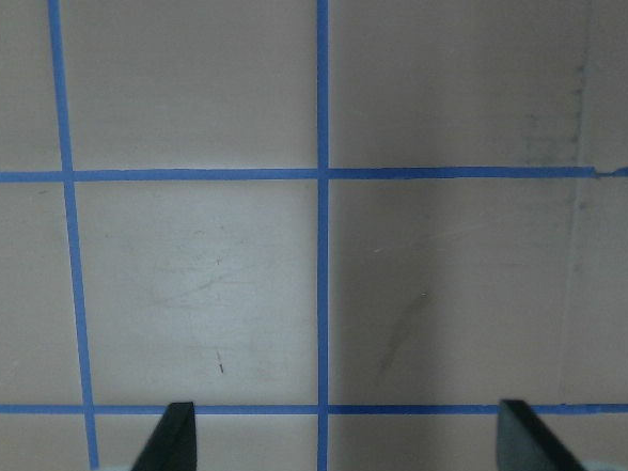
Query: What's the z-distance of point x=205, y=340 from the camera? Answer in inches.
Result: 19.5
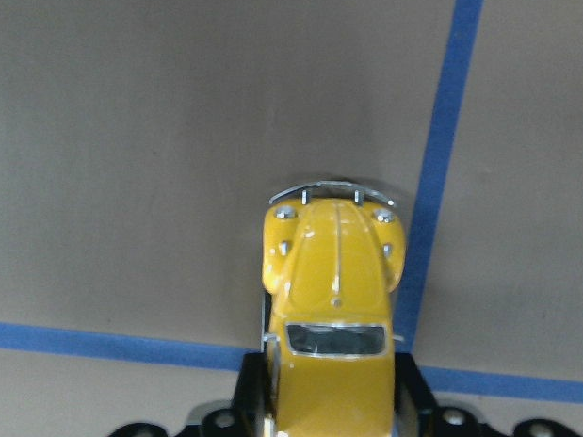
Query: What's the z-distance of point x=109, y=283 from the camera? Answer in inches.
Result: 6.3
